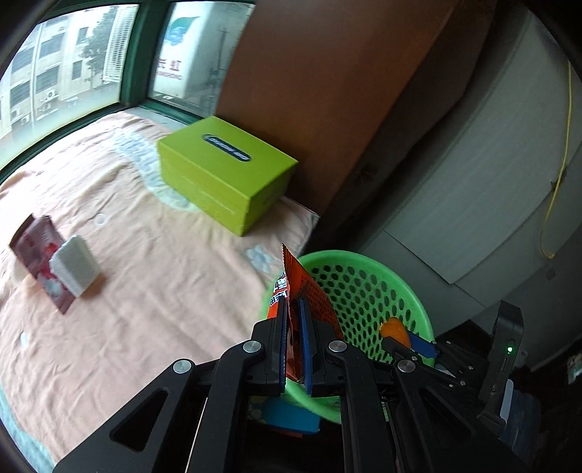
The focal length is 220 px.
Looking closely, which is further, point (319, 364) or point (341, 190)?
point (341, 190)

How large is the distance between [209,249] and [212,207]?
0.230 feet

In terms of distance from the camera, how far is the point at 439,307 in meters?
0.79

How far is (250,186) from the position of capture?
29.8 centimetres

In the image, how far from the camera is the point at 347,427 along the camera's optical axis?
0.05 meters

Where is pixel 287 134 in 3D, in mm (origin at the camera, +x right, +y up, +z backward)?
(-5, 206, -374)

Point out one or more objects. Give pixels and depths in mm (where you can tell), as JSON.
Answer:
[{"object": "pale block", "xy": [74, 264]}, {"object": "orange-red snack wrapper", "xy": [306, 291], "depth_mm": 135}, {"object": "dark red packet", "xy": [40, 255]}, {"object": "green box", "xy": [226, 175], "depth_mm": 296}, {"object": "bed", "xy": [164, 273], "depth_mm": 267}]

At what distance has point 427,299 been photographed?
0.79 metres

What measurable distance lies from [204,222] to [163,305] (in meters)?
0.15

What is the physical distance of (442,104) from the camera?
0.43m

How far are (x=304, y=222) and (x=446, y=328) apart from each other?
0.97 metres

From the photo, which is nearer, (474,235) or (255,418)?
(255,418)

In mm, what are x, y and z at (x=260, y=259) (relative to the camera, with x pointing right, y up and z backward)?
(-46, -18, -344)

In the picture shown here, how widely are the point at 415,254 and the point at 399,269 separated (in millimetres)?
95

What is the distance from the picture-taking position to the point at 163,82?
67.2cm

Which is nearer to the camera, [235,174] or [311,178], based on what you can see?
[235,174]

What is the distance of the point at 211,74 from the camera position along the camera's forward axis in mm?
738

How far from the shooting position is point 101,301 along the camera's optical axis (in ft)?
0.67
